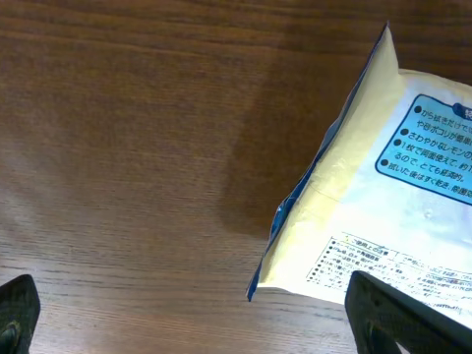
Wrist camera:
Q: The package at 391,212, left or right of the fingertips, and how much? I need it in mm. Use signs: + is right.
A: 90
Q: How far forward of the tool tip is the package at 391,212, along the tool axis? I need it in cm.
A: 5.2
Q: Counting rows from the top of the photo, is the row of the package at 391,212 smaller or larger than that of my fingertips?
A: smaller
